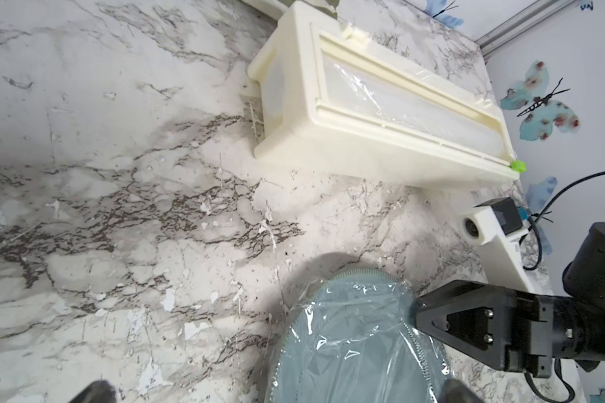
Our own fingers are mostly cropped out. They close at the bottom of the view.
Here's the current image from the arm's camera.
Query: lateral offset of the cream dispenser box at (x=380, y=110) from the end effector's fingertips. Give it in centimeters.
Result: Right: 8.9 centimetres
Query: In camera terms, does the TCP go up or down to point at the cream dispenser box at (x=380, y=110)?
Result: Up
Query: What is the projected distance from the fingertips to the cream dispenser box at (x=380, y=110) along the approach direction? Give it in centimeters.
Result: About 20.9 centimetres
